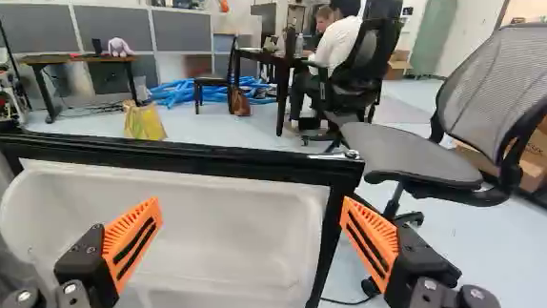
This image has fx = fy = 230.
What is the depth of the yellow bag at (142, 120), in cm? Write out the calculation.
True span ~ 33.3 cm
Edges: (125, 120), (160, 120)
Span in the image = 160 - 125 = 35 px
Distance = focal length * true span / span in the image = 230 * 33.3 / 35 = 218.8 cm
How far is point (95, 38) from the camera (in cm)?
280.7
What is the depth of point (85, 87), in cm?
290.0
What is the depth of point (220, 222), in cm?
30.6
